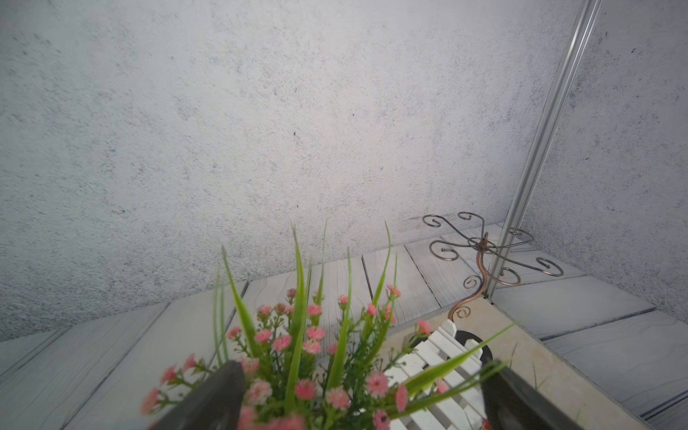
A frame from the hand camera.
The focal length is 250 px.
Please identify which of the surface at (82, 45) and the surface at (75, 223) is nearest the camera.
the surface at (82, 45)
Does the surface at (80, 298) lie farther from the camera than the surface at (591, 160)? Reply YES or NO.
NO
Is it the case that the surface at (285, 115) is closer to the camera than the surface at (422, 132)? Reply YES or NO.
YES
Need depth of the surface at (619, 222) from the camera.
524 mm
What is the direct line distance between the surface at (80, 298) and the surface at (591, 160)?
986 mm
